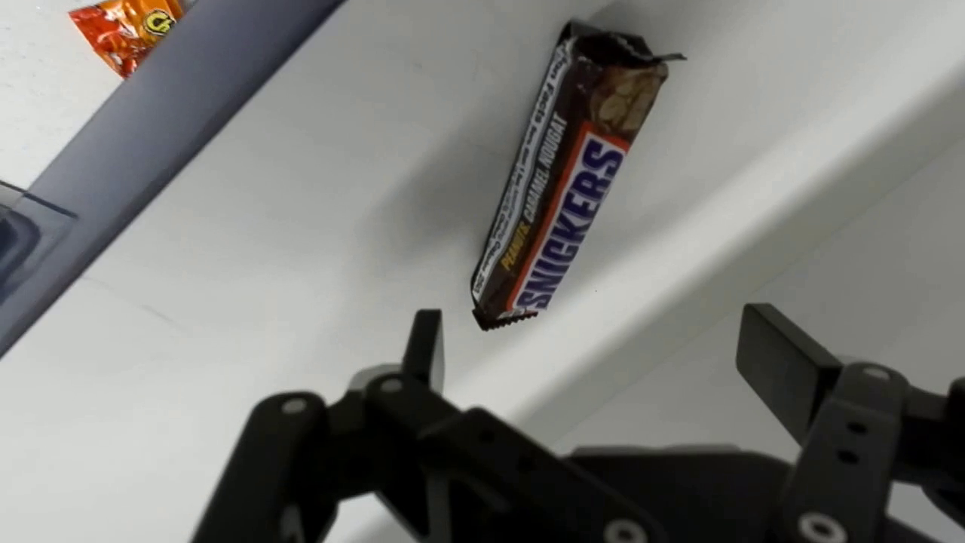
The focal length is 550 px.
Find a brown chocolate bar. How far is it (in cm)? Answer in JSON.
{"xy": [605, 78], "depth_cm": 15.0}
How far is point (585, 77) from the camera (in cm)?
15.0
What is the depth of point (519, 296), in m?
0.20
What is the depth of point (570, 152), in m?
0.16
